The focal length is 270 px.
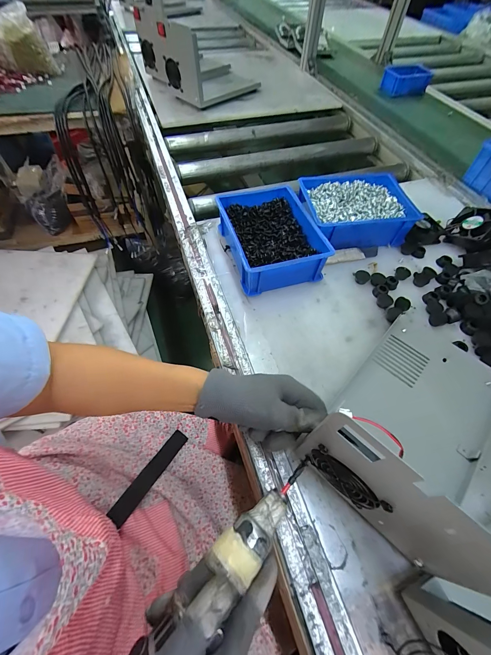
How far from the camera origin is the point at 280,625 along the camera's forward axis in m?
0.349

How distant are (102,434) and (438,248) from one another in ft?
2.165

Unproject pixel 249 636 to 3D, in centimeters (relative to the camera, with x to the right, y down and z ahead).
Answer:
(0.3, 22.9, 20.3)

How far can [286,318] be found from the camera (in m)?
0.429

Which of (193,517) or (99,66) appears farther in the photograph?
(99,66)

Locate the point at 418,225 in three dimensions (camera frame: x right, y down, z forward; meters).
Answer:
(0.323, -0.190, 0.510)

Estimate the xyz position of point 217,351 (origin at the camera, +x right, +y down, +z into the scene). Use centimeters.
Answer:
(-4.0, 3.4, 39.3)

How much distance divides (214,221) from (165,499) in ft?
1.589

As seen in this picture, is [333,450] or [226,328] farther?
[226,328]

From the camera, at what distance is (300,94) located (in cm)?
91.3

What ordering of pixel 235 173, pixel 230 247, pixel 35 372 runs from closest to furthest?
pixel 35 372 → pixel 230 247 → pixel 235 173

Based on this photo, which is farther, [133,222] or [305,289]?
[133,222]

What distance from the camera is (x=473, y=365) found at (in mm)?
375

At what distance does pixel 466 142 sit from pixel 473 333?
0.733 m

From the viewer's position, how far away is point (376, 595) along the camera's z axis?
0.846 feet

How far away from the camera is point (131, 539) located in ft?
1.063

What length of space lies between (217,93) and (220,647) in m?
1.218

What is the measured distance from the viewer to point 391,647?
0.239 m

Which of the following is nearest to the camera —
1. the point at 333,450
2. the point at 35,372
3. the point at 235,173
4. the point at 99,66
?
the point at 333,450

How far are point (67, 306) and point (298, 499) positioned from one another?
93.8 cm

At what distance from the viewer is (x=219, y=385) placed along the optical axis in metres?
0.277

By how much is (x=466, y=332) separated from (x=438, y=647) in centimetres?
36.8

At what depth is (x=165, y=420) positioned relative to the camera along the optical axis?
44.7cm
